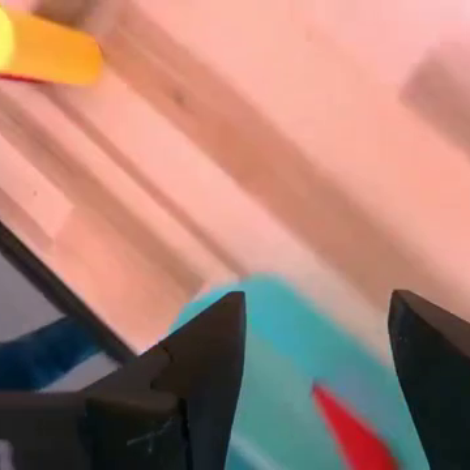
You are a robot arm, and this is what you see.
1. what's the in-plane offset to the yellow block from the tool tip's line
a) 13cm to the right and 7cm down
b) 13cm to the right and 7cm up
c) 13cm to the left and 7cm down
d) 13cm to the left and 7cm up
d)
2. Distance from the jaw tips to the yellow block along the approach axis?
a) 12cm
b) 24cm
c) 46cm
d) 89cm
a)
